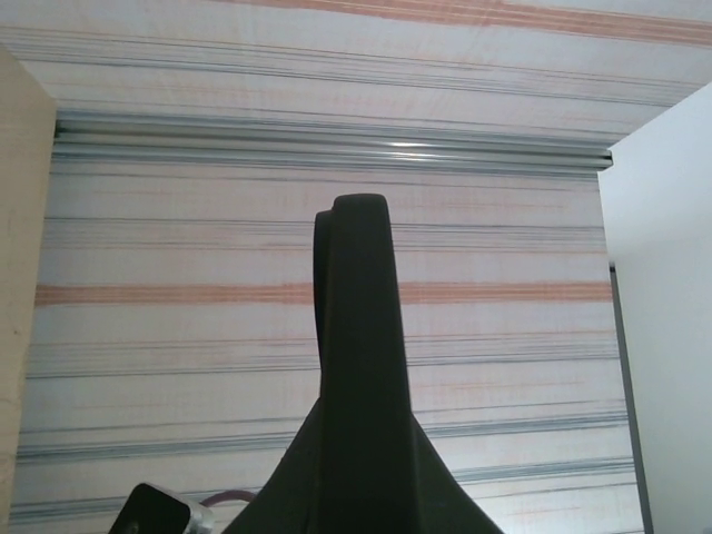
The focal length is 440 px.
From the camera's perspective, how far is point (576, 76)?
23.50 inches

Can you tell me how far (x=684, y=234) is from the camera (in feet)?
3.17

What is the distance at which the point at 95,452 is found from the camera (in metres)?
0.61

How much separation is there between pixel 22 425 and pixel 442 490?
0.75 meters

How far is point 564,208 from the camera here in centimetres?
81.1

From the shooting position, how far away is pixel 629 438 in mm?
752

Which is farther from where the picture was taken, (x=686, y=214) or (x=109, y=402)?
(x=686, y=214)

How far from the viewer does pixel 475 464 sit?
27.61 inches

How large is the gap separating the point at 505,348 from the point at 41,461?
0.73 metres

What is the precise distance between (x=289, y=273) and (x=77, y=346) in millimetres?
332

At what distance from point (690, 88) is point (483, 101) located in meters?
0.30

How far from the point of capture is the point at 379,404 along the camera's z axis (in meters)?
0.07

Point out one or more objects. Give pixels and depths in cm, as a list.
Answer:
- phone (154, 513): 20.9 cm

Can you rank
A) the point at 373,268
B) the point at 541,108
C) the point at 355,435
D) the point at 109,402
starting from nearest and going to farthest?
1. the point at 355,435
2. the point at 373,268
3. the point at 109,402
4. the point at 541,108

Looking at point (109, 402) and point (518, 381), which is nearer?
point (109, 402)

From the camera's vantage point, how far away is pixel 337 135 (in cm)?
72.7

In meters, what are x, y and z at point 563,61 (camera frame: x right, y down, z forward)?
(0.278, -0.266, 0.564)

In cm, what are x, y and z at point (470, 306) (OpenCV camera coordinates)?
(20.4, 7.3, 74.8)
